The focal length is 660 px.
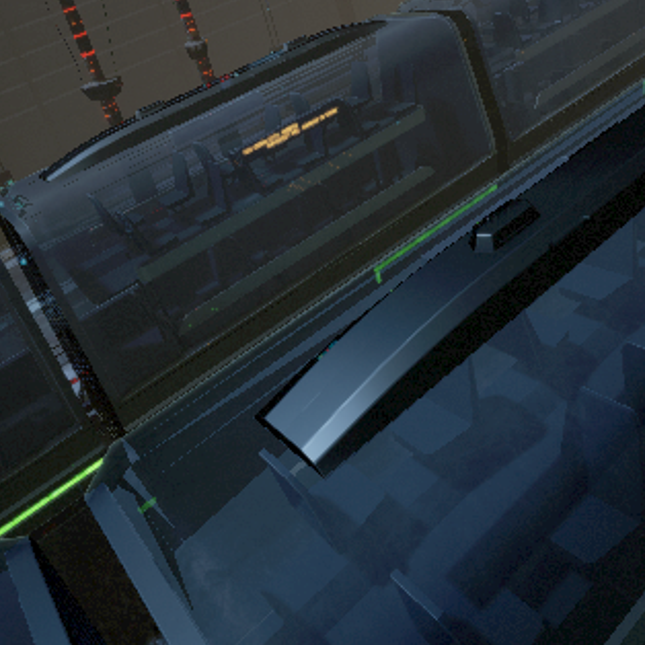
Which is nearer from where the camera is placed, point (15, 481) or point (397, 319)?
point (397, 319)

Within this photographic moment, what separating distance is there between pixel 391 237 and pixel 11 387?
666 cm

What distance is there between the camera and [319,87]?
2583cm

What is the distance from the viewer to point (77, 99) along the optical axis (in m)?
23.5

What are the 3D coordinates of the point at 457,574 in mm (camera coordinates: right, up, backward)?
(857, -1581, -4783)

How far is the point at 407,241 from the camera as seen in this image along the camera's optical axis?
11339mm

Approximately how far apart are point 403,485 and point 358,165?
942cm

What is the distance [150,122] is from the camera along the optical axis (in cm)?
889

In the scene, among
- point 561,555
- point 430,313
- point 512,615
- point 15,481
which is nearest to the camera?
point 430,313

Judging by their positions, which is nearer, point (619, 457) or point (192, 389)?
point (619, 457)

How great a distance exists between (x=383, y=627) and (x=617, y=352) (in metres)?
3.01

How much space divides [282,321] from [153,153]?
16.8m

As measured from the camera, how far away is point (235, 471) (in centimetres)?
1199

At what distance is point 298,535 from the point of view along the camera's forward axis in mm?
10683

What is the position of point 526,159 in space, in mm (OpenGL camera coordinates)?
(3922, 3224, -12634)

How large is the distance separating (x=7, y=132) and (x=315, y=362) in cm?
2315

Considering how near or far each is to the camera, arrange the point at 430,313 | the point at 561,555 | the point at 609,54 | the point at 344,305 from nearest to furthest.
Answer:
the point at 430,313 → the point at 561,555 → the point at 344,305 → the point at 609,54

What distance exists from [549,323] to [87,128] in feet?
75.5

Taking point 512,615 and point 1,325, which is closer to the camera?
point 512,615

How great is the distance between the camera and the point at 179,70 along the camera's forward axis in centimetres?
2577

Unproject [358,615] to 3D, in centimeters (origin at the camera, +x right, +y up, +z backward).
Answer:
(21, -183, -473)

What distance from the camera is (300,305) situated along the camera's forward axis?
10393 millimetres

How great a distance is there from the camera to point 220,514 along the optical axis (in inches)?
447
